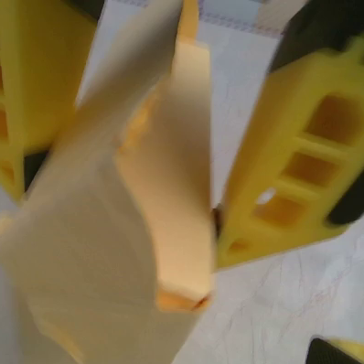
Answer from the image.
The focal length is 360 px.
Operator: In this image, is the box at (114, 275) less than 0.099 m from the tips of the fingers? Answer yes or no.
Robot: Yes
